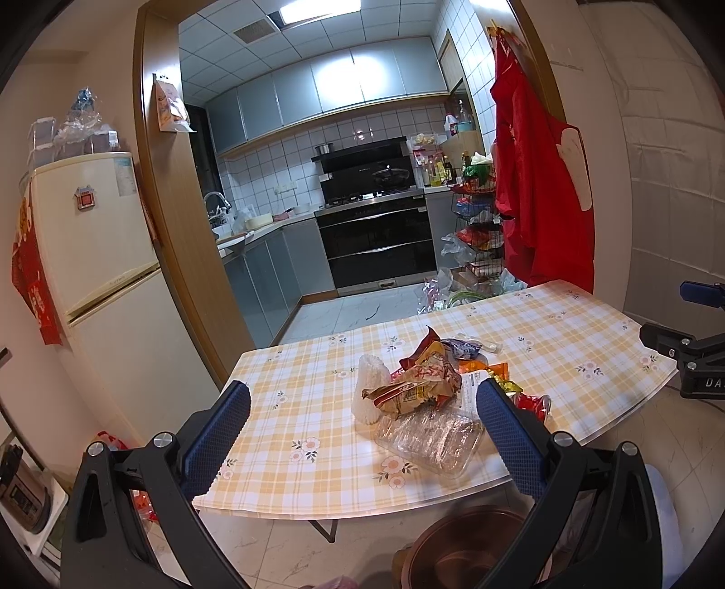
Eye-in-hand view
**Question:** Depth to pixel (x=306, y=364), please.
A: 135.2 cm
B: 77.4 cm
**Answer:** B

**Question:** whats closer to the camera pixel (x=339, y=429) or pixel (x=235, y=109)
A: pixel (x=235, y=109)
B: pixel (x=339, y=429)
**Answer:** B

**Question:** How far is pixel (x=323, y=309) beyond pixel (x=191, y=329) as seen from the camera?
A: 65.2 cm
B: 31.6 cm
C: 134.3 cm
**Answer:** C

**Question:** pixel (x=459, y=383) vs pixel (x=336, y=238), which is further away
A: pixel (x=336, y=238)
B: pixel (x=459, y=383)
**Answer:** A

